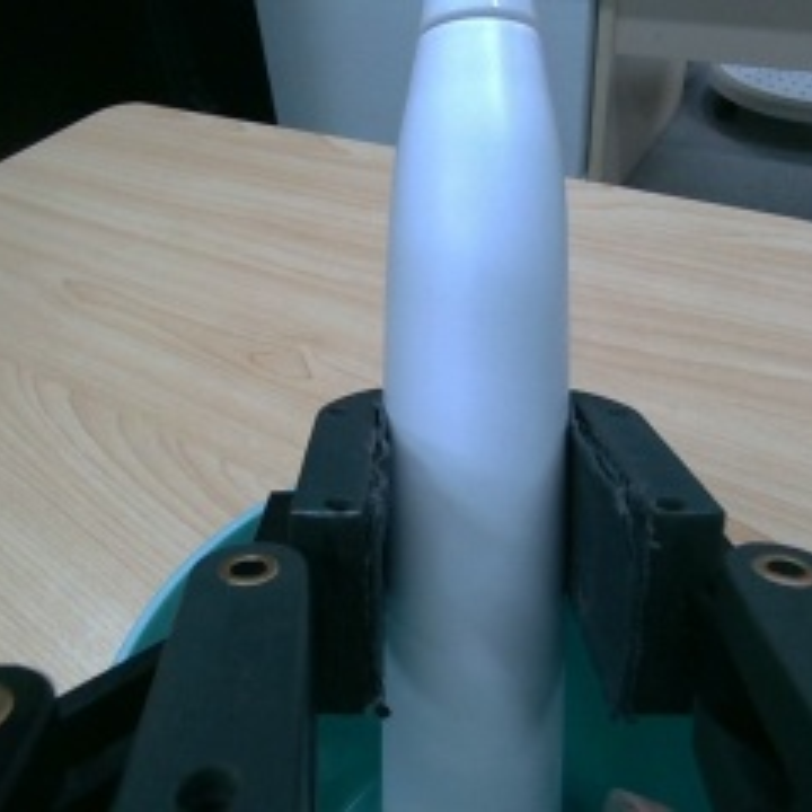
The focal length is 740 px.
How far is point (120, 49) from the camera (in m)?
1.191
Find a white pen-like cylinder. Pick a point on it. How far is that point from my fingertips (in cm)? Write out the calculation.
Where the fingertips would meet: pixel (466, 448), depth ~ 11.2 cm
White pen-like cylinder: pixel (475, 299), depth ~ 9.0 cm
Ahead = object depth - fingertip depth = 9.0 - 11.2 = -2.2 cm
Right of the fingertips ~ -0.1 cm
Down from the fingertips ~ -1.9 cm
Straight-line distance = sqrt(ahead**2 + right**2 + down**2) = sqrt((-2.2)**2 + (-0.1)**2 + (-1.9)**2) = 2.9 cm
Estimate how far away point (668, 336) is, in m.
0.285
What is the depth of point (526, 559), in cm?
9.1
